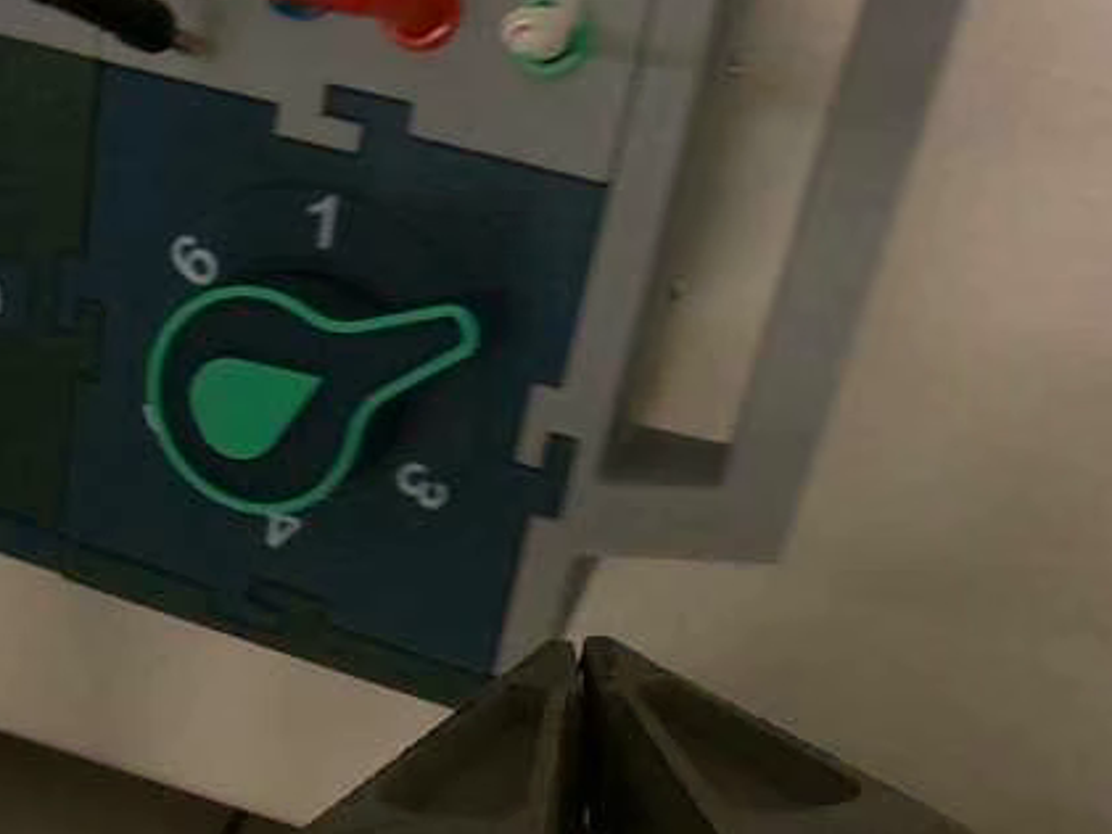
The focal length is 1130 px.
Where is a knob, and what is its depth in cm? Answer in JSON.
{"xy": [262, 407], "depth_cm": 19.7}
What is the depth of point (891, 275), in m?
0.268
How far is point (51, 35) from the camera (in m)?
0.208
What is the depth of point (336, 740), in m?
0.346
